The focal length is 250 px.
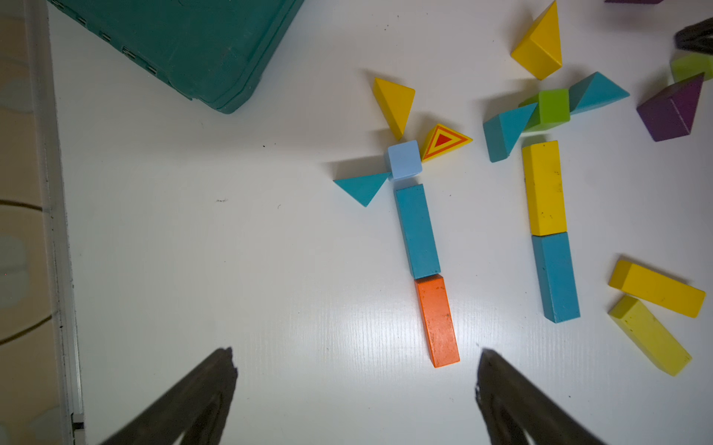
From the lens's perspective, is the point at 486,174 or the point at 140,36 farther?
the point at 486,174

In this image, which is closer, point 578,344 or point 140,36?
point 140,36

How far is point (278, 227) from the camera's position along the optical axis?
27.1 cm

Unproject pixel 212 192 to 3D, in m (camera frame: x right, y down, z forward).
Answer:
(-0.155, -0.030, 0.268)

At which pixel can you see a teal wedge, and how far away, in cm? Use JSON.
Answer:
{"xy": [362, 188], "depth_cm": 24.2}

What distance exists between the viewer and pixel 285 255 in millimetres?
273

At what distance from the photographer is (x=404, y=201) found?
258 mm

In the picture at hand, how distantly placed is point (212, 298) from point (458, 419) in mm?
307

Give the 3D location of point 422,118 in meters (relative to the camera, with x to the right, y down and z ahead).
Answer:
(0.071, -0.105, 0.269)

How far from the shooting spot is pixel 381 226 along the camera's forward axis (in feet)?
0.897

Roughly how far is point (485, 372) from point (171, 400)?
10.0 centimetres

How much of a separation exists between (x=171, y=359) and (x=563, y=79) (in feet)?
1.703

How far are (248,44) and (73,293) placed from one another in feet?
1.021

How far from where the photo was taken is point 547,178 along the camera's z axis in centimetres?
26.1

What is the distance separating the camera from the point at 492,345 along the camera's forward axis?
0.926 ft

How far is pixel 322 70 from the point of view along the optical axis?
264 millimetres

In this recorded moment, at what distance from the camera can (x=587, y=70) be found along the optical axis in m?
0.270
